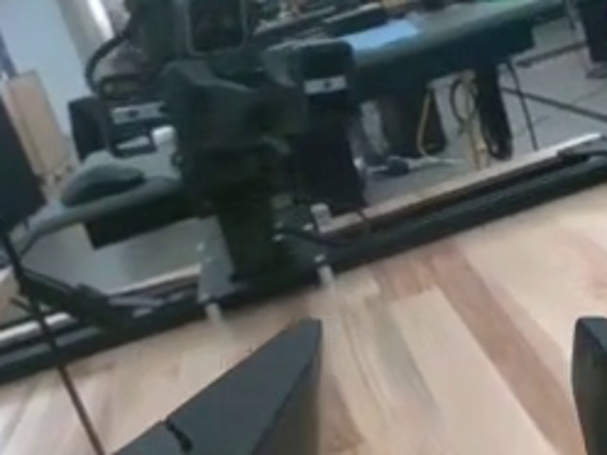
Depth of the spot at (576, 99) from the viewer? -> It's 439.7 centimeters away.
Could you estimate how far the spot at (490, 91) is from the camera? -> Maybe 153.0 centimeters.
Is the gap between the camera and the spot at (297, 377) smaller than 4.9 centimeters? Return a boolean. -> False
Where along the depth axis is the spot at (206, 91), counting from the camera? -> The depth is 54.1 centimeters.
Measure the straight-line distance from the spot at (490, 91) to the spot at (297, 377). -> Close to 151.6 centimeters.
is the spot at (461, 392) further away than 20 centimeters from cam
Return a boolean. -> True
